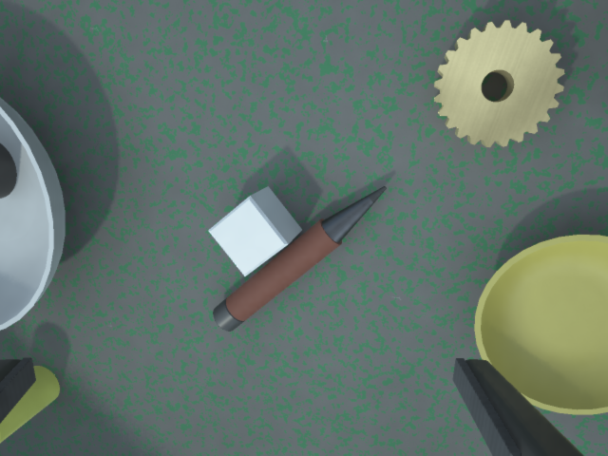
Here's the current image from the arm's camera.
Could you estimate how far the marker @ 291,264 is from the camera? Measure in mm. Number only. 261
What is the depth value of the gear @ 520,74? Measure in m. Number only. 0.209
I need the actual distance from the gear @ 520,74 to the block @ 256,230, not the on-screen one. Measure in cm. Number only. 14.5
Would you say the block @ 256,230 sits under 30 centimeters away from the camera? Yes.
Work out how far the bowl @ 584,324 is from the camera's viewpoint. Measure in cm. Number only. 24.4
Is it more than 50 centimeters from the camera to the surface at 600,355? No.
